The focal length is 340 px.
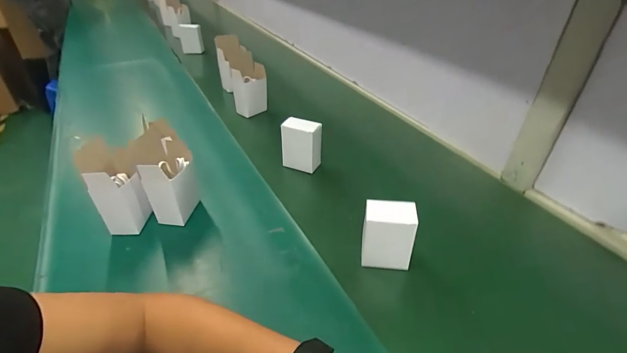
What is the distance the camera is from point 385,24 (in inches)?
54.06

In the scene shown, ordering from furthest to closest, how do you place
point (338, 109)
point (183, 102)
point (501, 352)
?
point (183, 102), point (338, 109), point (501, 352)

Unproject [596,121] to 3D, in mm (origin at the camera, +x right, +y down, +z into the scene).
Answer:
(431, -84, 516)

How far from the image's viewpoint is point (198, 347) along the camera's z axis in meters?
0.316

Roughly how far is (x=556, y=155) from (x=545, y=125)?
0.054 metres

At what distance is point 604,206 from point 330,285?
459mm

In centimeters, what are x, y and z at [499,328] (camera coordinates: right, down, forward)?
(27.0, 22.1, 49.2)

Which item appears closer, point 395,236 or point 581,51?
point 395,236

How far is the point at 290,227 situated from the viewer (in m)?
0.527

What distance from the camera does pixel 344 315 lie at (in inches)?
16.33

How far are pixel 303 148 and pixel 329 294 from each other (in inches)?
11.46

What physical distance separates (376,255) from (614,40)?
1.418 ft

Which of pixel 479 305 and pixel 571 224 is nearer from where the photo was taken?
pixel 479 305

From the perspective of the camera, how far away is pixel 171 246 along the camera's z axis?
20.14 inches

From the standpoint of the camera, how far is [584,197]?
0.555m

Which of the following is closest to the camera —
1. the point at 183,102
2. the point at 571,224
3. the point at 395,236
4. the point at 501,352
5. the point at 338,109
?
the point at 395,236

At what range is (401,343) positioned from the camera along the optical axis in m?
0.521

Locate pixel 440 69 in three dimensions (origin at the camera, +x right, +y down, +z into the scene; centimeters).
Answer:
(59.8, -50.8, 160.4)

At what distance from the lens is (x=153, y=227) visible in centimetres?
52.3

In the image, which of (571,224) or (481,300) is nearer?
(481,300)

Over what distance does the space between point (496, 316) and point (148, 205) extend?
0.542 metres

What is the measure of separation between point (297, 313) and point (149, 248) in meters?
0.244

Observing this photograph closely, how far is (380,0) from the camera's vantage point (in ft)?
4.093
